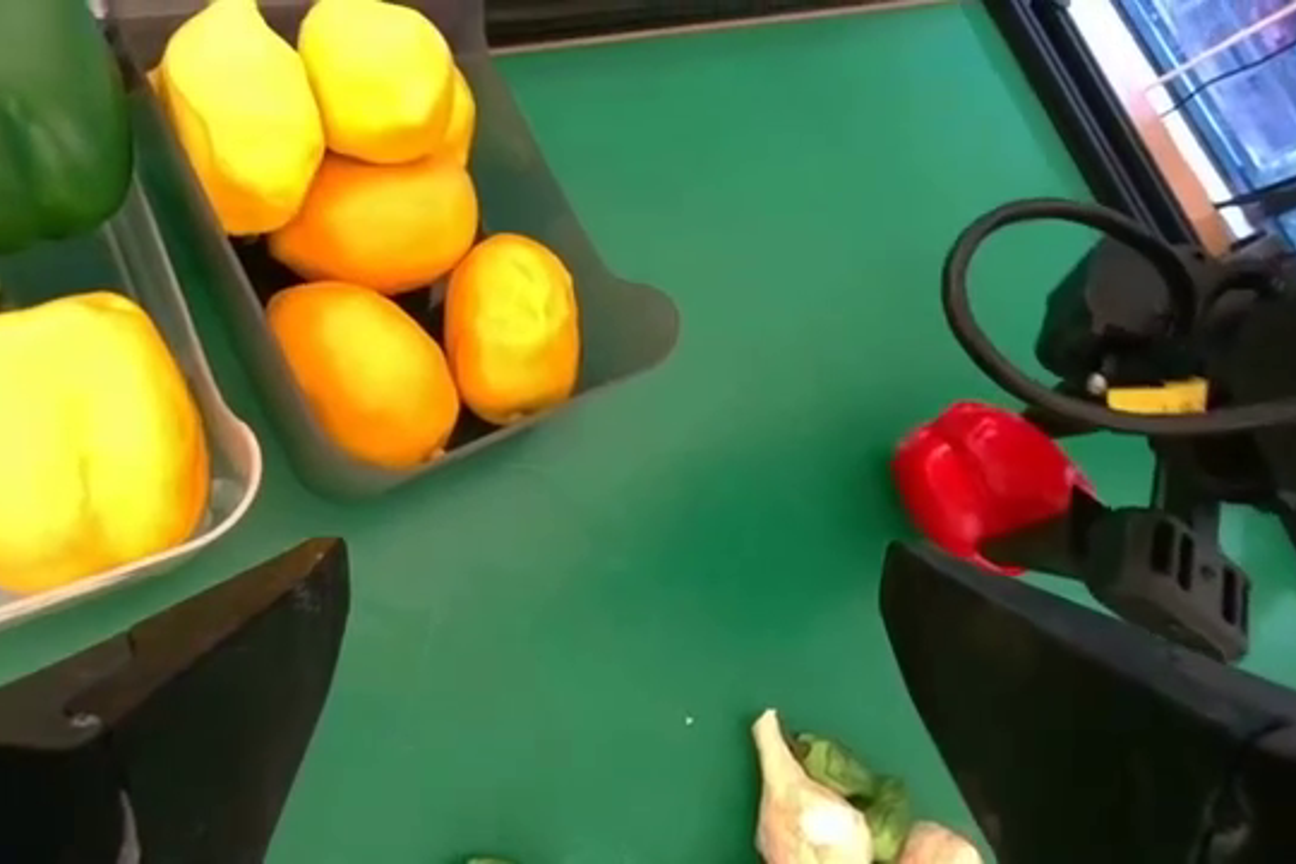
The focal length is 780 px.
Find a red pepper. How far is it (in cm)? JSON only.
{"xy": [985, 476], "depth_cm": 36.7}
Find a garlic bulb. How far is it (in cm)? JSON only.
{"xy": [826, 829], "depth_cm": 29.8}
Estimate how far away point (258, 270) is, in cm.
28.3
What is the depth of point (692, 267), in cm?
40.4
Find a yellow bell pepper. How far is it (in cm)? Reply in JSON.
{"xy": [51, 433], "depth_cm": 19.7}
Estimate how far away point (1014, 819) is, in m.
0.087
